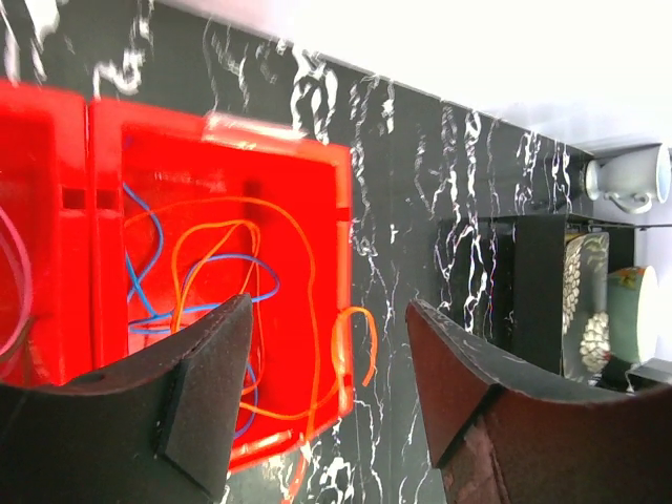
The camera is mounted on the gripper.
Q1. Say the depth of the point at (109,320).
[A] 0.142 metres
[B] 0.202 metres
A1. [A] 0.142 metres

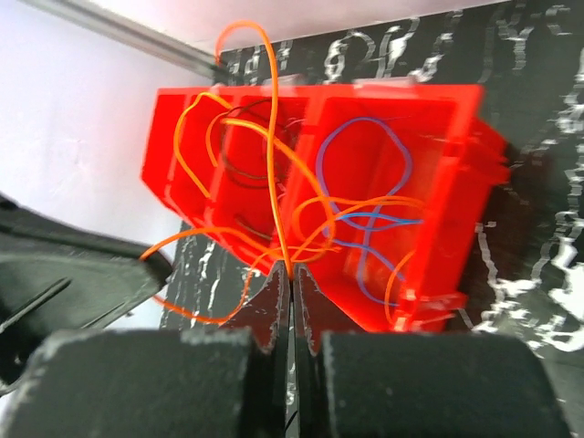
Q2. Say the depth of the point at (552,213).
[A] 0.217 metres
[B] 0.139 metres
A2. [A] 0.217 metres

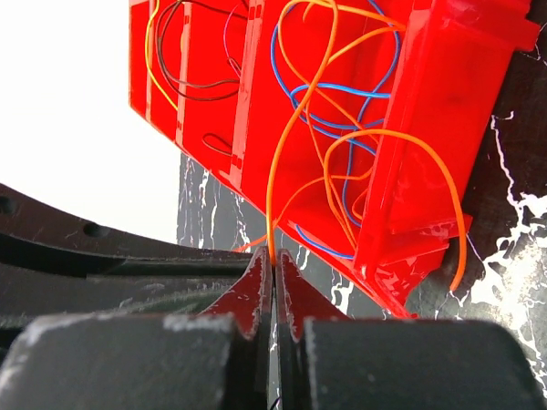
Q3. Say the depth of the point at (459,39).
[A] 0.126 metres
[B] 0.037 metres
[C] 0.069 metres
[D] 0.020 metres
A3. [A] 0.126 metres

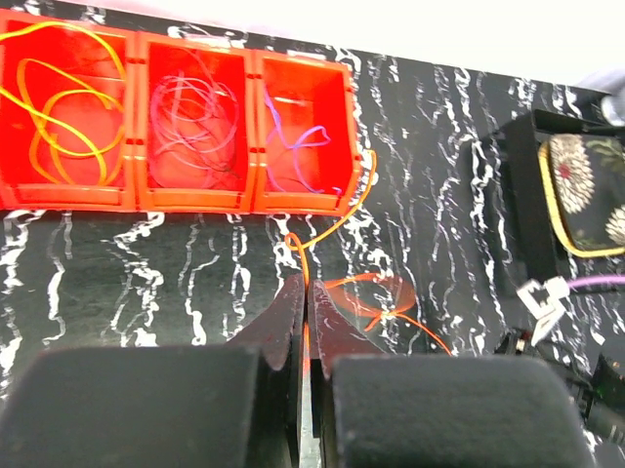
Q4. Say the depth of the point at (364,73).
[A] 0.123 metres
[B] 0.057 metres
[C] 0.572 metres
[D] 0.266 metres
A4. [C] 0.572 metres

